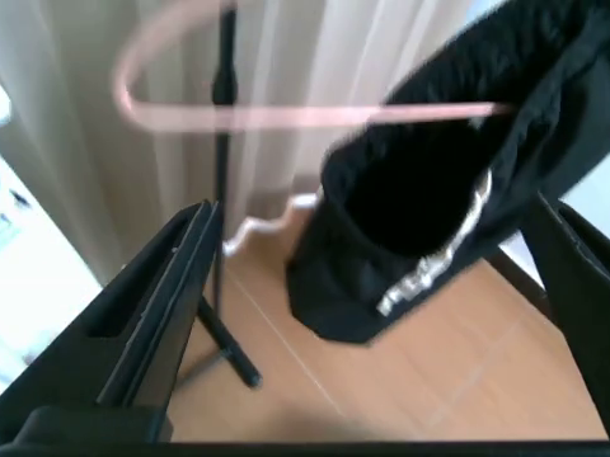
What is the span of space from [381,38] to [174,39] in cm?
49.1

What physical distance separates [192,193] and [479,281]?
1058 millimetres

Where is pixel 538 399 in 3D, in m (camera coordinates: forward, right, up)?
(1.215, 0.725, -0.532)

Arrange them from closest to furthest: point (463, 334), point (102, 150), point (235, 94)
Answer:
point (235, 94) < point (102, 150) < point (463, 334)

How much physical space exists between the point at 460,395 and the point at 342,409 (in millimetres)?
368

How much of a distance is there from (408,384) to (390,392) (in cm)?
6.5

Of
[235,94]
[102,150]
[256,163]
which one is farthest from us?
[256,163]

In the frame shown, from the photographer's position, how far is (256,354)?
3.918 feet

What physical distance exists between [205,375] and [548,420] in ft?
3.343

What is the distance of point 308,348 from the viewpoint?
1225 mm

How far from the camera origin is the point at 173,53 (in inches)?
29.11

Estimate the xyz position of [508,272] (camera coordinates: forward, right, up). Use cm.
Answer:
(146.6, 75.7, -16.2)

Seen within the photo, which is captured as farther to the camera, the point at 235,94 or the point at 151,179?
the point at 151,179

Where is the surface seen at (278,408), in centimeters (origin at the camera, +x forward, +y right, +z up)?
(110.7, -6.7, -47.9)

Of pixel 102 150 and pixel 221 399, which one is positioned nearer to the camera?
pixel 102 150

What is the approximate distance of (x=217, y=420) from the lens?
1069 mm

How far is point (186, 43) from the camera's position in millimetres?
733

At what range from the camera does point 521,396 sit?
1.215m

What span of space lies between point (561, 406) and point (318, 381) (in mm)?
766

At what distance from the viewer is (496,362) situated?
127.5 centimetres

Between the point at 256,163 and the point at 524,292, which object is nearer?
the point at 256,163

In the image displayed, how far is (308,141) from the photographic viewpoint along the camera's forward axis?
1.107 meters

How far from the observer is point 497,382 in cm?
123.1
